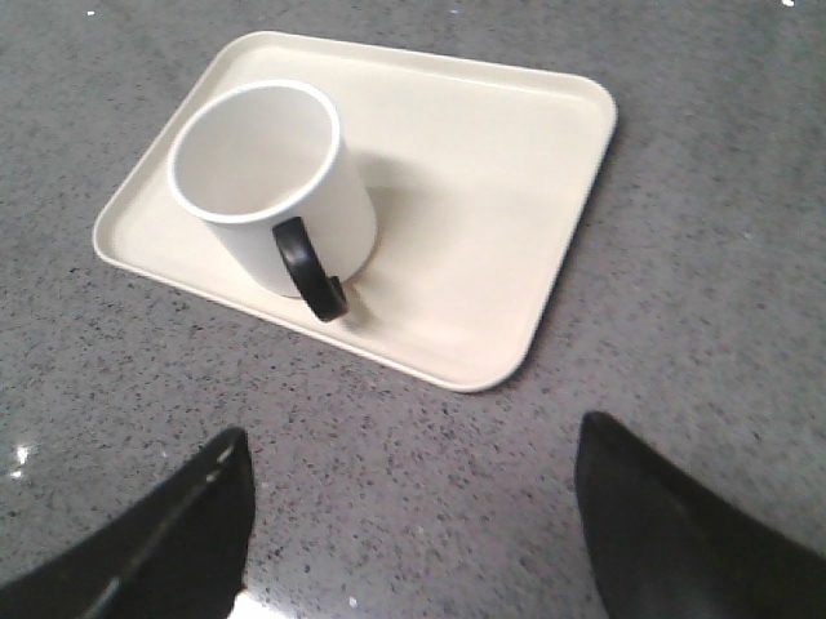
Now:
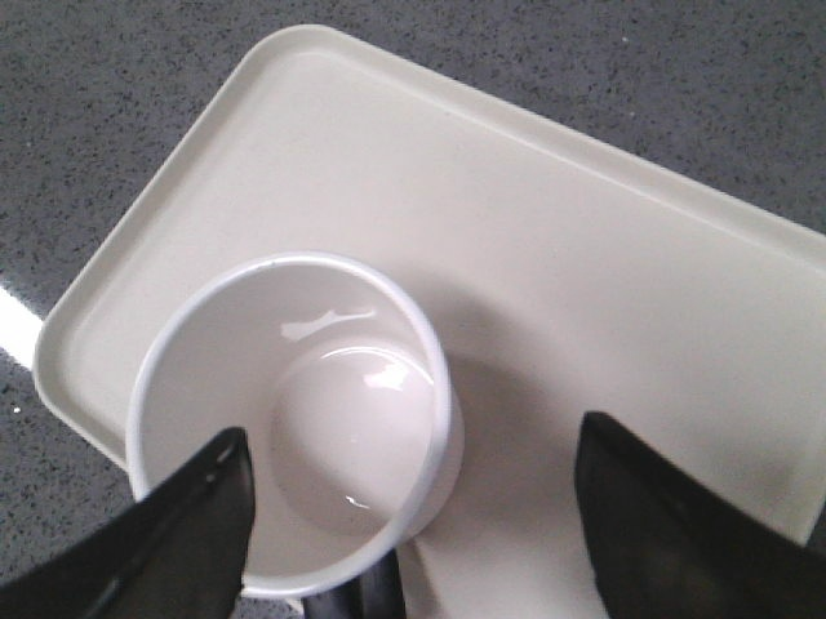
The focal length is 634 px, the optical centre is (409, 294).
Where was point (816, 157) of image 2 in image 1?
[569, 45]
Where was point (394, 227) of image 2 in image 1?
hidden
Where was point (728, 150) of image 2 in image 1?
[519, 52]
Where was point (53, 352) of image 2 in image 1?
[106, 236]
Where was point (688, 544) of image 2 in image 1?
on the gripper
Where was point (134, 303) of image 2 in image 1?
[157, 205]
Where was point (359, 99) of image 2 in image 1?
[293, 69]
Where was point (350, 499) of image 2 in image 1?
hidden
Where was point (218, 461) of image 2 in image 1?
on the gripper
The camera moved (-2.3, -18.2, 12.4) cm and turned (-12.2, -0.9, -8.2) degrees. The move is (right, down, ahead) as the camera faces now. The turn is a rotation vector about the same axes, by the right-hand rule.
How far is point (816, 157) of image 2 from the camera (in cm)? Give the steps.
Match in image 1: (569, 45)
Lens distortion: small
Corrected for the turn = (569, 45) rotated by (12.2, 0.9, 8.2) degrees = (647, -98)
Disparity in y = -98 − 157 = -255 px
Pixels from centre = -98 − 294 = -392 px
Depth = (focal length × move down − pixels from centre × move ahead) ÷ disparity = (634 × (-18.2) − (-392) × 12.4) ÷ (-255) = (-11538.8 − (-4860.8)) ÷ (-255) = -6678 ÷ (-255) = 26.2 cm
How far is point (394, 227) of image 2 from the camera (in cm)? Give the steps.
Match in image 1: hidden, so can't triangulate
Estimated depth ≈ 28.6 cm
